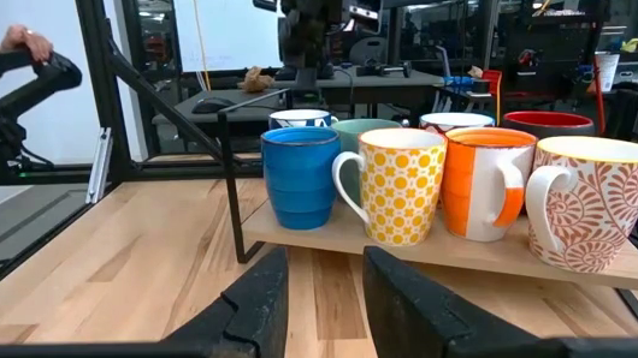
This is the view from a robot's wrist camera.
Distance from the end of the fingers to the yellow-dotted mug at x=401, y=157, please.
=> 10.4 inches
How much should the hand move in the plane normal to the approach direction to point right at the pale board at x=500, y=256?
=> Right: 7.4 inches / down: 5.1 inches
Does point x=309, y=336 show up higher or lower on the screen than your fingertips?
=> Lower
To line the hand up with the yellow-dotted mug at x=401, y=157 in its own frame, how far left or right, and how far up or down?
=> Right: 3.4 inches / down: 1.4 inches
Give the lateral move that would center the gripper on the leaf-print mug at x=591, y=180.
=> Right: 8.8 inches
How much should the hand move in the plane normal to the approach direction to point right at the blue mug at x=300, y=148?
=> Left: 0.2 inches / down: 1.5 inches
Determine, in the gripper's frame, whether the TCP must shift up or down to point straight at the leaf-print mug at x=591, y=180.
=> Down
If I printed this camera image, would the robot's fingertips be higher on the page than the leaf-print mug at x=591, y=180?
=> No
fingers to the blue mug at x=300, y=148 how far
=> 11.4 inches
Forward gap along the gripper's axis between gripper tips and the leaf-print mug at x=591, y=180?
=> 7.6 inches
